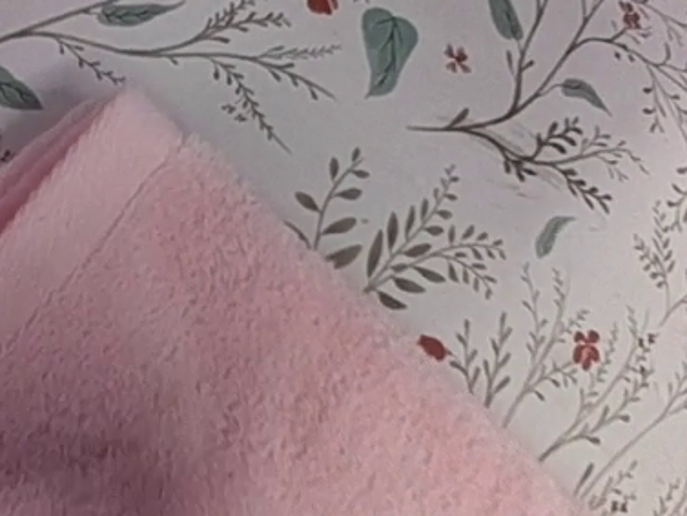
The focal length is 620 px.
<question>Estimate the distance between the camera and the surface at (x=640, y=312). (Unit: cm)</question>
<answer>21 cm</answer>
<question>What's the straight distance from the surface at (x=316, y=287) over to the surface at (x=41, y=201)? (Unit: cm)</question>
<answer>6 cm</answer>
<question>What's the camera depth reading for the surface at (x=41, y=201)? (Unit: cm)</question>
<answer>10 cm</answer>
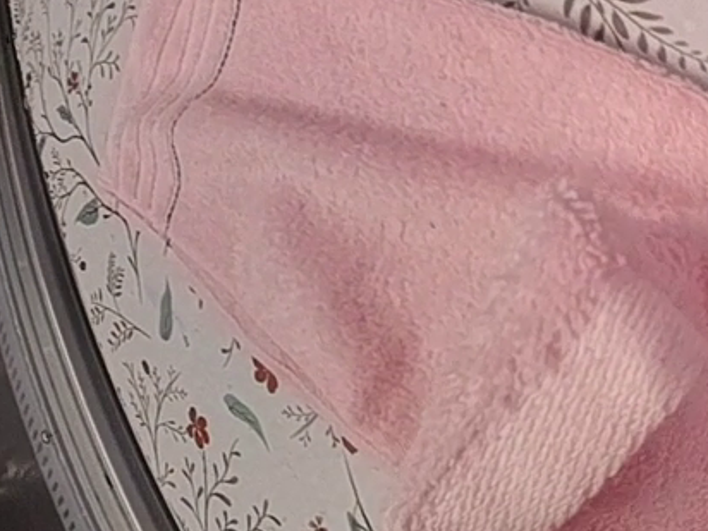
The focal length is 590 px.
<question>Estimate the distance between the camera and the surface at (x=347, y=109). (Unit: cm)</question>
<answer>20 cm</answer>
<question>What's the straight distance from the surface at (x=347, y=109) over to the surface at (x=234, y=468)? (Unit: cm)</question>
<answer>16 cm</answer>
<question>What's the camera depth reading for the surface at (x=229, y=220)? (Unit: cm)</question>
<answer>24 cm</answer>
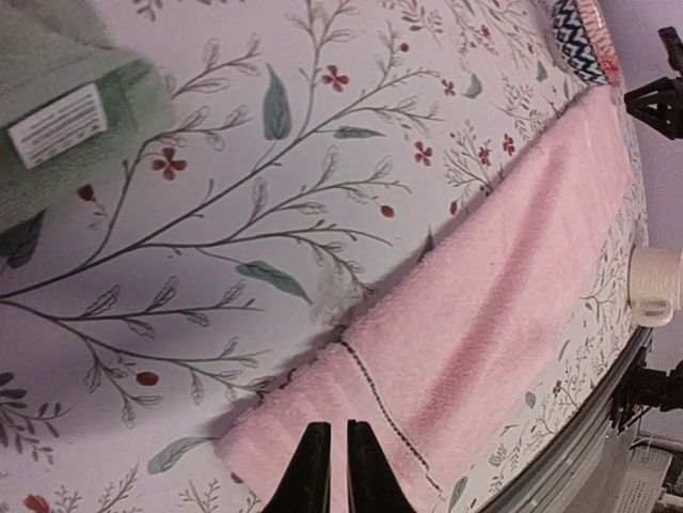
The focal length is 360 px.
<question>Estimate the distance between the camera and the surface at (x=550, y=199). (Unit: cm)</question>
<answer>25 cm</answer>
<question>What's the straight distance from the surface at (x=550, y=199) over to the surface at (x=196, y=124)? (Unit: cm)</question>
<answer>25 cm</answer>
<question>What's the camera depth reading for the surface at (x=196, y=124)? (Unit: cm)</question>
<answer>13 cm</answer>
